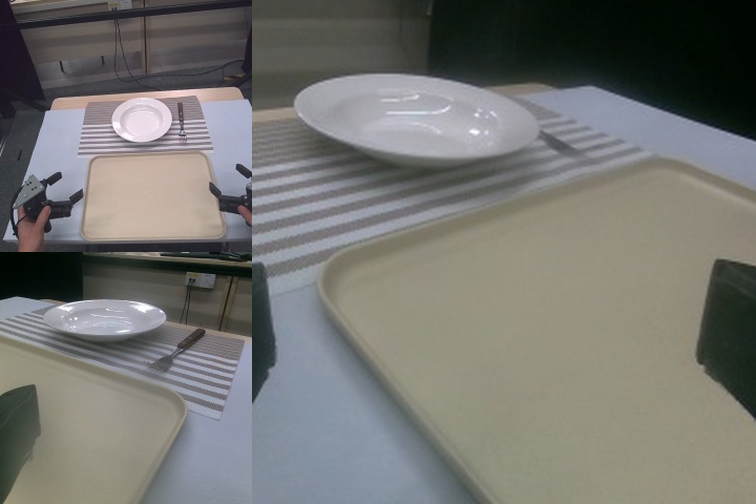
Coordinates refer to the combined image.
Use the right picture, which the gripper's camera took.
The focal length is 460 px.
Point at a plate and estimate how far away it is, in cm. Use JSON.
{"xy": [415, 117], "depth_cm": 46.2}
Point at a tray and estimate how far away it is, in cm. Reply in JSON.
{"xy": [582, 315], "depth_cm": 24.8}
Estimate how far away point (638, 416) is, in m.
0.196
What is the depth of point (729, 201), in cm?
39.4
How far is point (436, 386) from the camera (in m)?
0.197
